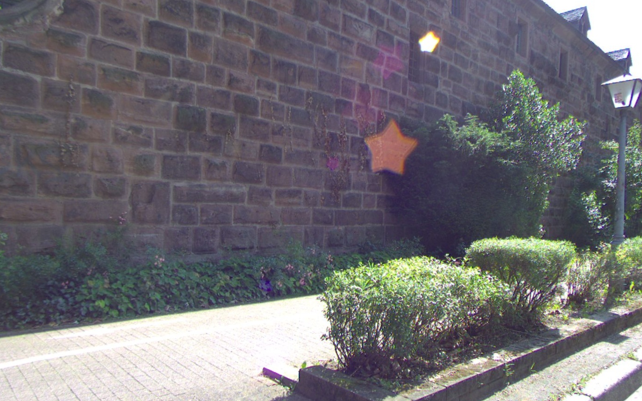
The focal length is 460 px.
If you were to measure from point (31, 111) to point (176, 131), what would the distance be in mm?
2116

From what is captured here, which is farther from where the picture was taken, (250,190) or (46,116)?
(250,190)

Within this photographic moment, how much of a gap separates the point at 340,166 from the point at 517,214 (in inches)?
208

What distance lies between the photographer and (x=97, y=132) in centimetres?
663

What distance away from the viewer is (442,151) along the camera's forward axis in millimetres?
10779

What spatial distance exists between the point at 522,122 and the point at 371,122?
167 inches

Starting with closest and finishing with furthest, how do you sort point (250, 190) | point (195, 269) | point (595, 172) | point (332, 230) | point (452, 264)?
point (452, 264)
point (195, 269)
point (250, 190)
point (332, 230)
point (595, 172)

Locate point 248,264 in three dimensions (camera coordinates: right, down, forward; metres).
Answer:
(-1.14, 0.96, 7.10)

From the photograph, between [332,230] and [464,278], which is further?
[332,230]

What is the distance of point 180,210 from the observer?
24.9ft

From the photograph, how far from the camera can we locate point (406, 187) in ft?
36.3

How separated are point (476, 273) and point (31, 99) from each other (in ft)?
19.5

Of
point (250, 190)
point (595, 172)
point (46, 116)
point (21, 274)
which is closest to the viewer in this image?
point (21, 274)

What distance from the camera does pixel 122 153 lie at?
6.93 metres

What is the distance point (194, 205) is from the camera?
307 inches

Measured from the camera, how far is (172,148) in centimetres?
749

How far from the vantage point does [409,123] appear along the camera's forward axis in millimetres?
11625

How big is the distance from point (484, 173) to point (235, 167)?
652cm

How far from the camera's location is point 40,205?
613 cm

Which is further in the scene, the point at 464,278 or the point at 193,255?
the point at 193,255

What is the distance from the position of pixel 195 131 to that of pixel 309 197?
111 inches

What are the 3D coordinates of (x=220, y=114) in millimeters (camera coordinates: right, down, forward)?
(-1783, -1453, 8117)

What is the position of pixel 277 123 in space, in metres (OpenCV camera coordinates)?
(-0.85, -1.45, 9.01)
